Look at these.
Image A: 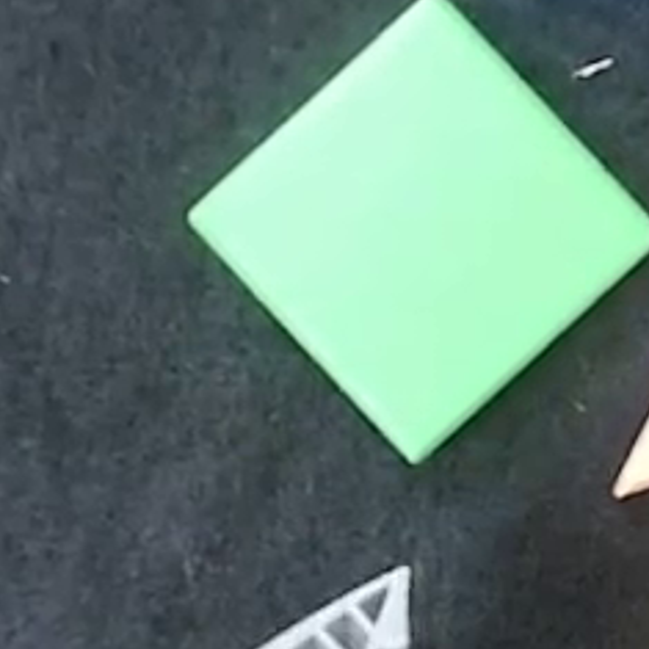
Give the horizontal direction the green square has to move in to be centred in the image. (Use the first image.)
Left.
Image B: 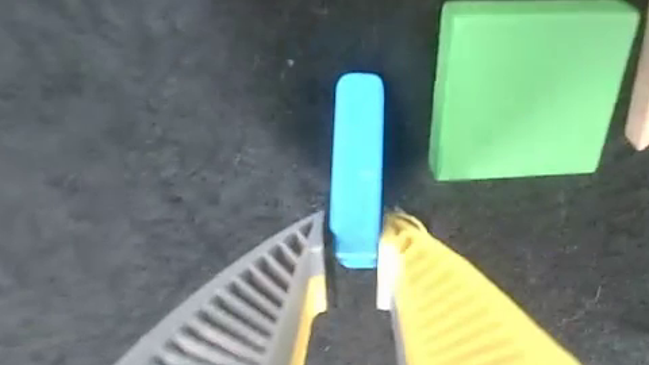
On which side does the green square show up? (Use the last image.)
Right.
